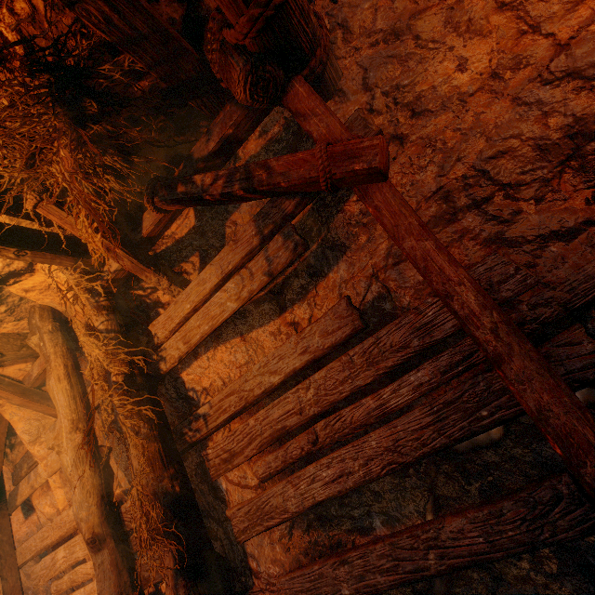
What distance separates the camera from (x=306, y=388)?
2082 mm

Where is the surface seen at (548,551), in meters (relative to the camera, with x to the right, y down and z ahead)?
(1.48, 1.49, 1.75)

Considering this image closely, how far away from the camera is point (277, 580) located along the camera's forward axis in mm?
2092

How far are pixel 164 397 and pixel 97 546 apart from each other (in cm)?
136

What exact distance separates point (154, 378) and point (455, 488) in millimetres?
2573

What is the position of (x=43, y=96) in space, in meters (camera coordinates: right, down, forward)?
(-1.62, -1.28, 1.89)

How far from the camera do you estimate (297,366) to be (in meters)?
2.11

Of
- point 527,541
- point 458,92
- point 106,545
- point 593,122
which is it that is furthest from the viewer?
point 106,545

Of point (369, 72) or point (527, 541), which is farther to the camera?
point (369, 72)

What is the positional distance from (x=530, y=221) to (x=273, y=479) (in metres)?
2.45

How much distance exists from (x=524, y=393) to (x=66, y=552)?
4905mm

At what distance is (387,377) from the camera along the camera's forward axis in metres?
2.09

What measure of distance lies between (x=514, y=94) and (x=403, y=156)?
0.70 meters

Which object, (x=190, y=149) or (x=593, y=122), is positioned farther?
(x=190, y=149)

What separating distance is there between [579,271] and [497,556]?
1.47 metres

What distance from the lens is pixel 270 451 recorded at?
2336mm

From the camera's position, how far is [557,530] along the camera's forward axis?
1388mm

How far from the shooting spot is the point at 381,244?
2.10 meters

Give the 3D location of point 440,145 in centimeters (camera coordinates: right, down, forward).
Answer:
(95, -101, 198)

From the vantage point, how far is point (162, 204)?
235 cm

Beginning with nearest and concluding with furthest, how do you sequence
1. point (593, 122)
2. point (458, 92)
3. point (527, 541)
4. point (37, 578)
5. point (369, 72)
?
point (527, 541), point (593, 122), point (458, 92), point (369, 72), point (37, 578)

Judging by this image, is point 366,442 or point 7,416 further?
point 7,416

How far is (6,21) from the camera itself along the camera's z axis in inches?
66.8
